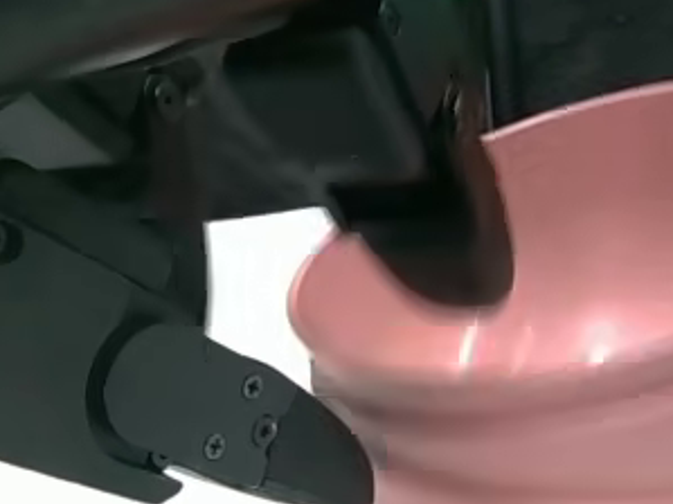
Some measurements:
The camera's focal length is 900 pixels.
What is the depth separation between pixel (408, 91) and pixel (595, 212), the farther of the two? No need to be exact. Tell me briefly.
I'd say 107 mm.
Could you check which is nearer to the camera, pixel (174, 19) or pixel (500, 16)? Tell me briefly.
Going with pixel (174, 19).
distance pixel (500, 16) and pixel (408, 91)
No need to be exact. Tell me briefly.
The distance is about 642 mm.
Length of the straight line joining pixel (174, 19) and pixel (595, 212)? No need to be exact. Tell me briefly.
162 mm or so.
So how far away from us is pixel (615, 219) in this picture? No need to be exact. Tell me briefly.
Estimated at 217 mm.
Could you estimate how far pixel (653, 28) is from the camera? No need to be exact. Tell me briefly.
Around 730 mm.
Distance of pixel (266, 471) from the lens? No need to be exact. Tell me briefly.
The camera is 117 mm from pixel (266, 471).
